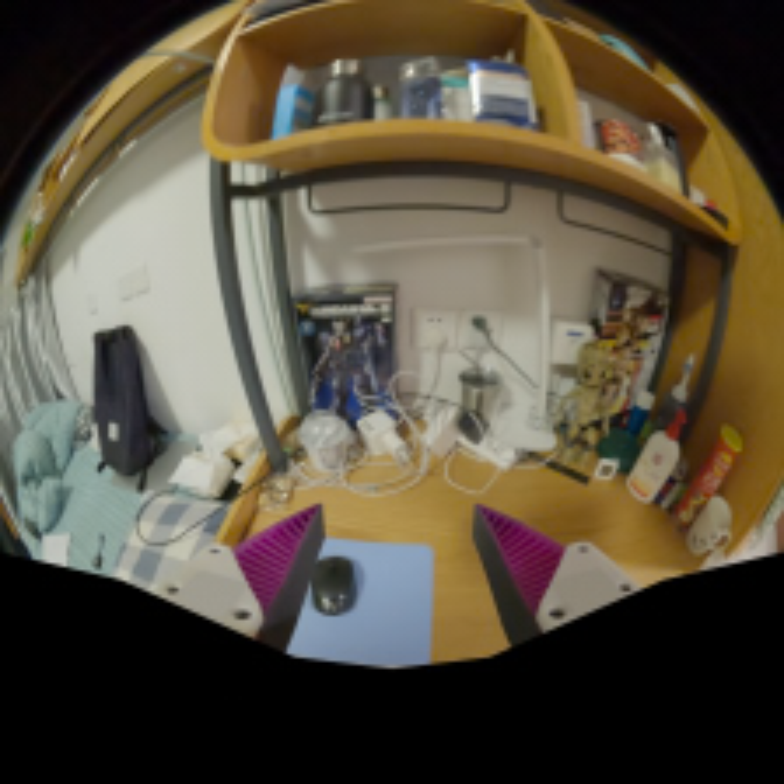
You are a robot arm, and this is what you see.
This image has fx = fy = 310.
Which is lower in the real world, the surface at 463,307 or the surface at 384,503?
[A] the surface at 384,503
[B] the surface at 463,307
A
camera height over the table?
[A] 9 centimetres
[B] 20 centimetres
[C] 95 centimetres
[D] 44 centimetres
D
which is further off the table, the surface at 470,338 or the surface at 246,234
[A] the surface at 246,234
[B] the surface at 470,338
A
